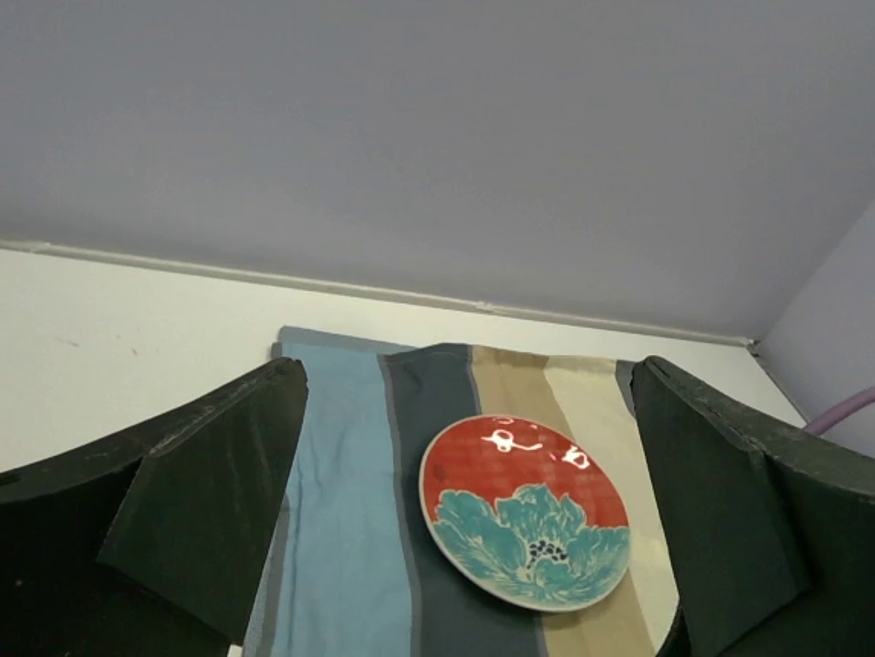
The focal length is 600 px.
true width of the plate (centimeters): 21.3
